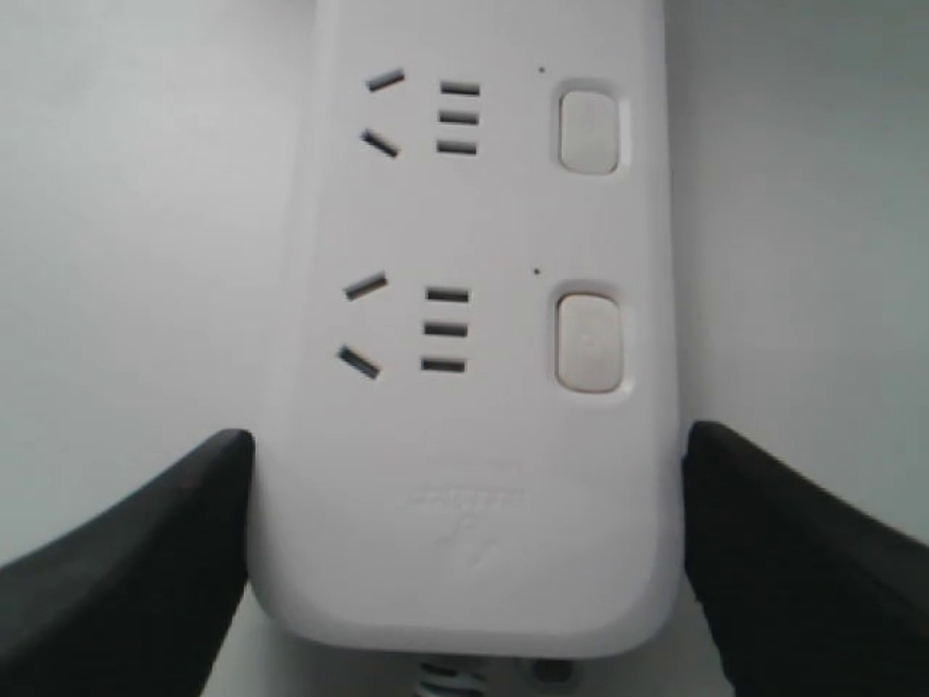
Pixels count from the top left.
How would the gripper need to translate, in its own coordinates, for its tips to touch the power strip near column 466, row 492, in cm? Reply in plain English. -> Head 0.1 centimetres left, 0.8 centimetres up and 0.7 centimetres back.
